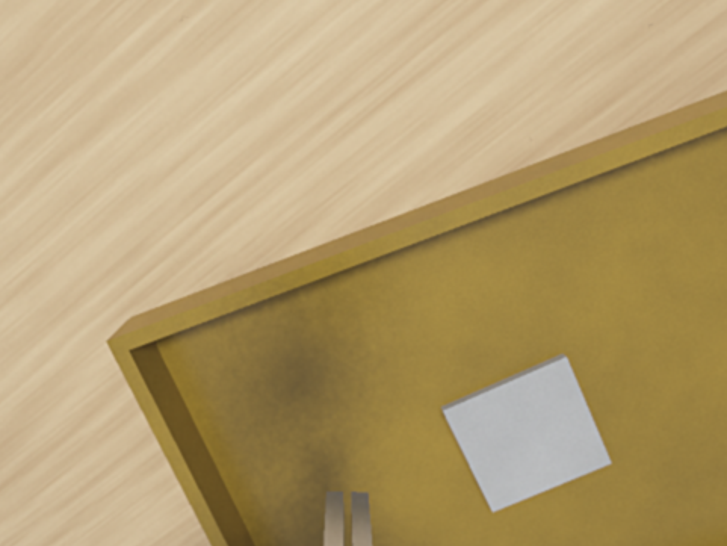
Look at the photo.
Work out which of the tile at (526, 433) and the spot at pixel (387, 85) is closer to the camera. the spot at pixel (387, 85)
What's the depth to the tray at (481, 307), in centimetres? around 19.5 cm
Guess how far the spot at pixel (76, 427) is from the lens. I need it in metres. around 0.200 m
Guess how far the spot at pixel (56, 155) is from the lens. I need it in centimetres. around 17.3 cm
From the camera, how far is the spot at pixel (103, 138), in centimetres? around 17.3 cm
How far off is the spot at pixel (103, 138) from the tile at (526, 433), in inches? around 7.3 in
